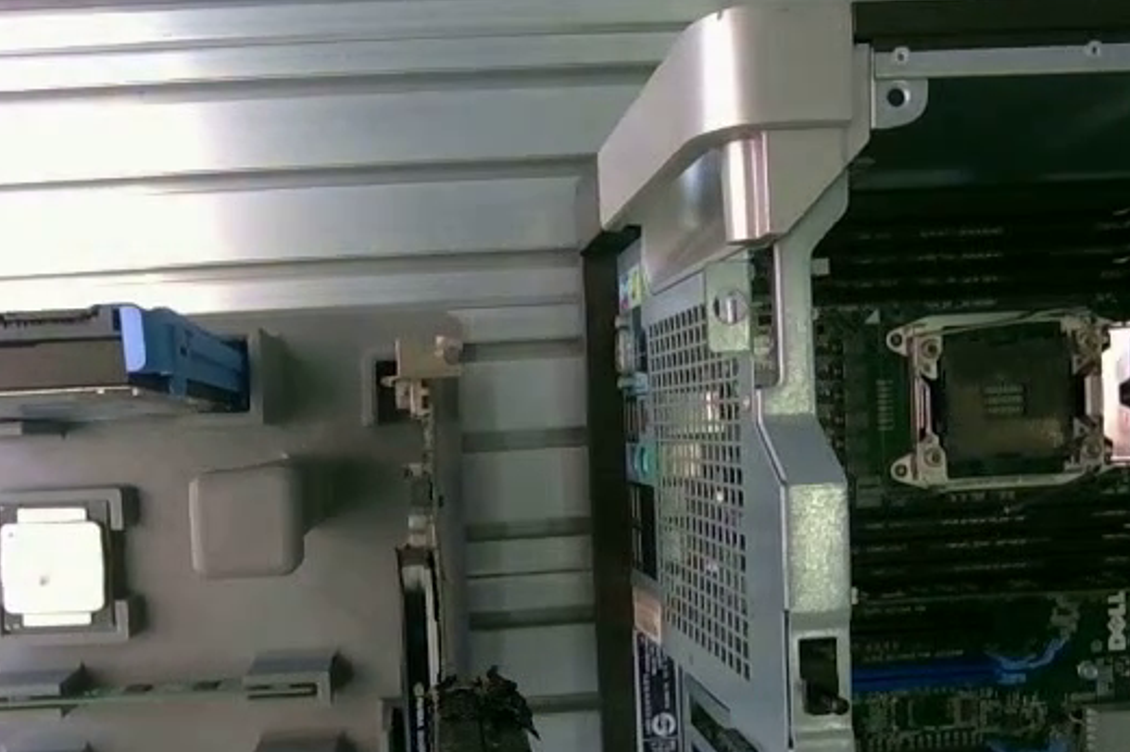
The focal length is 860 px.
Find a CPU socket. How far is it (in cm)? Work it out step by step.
Position in the image: (1013, 394)
Endpoints: (912, 404), (1118, 395)
Apparent size = sqrt((1118 - 912)**2 + (404 - 395)**2) = 206 px
True size ~ 8.7 cm
Distance from the camera = focal length * true size / apparent size = 860 * 8.7 / 206 = 36.3 cm
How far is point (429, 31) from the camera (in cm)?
37.2
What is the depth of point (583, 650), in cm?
38.3
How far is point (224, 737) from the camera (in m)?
0.371
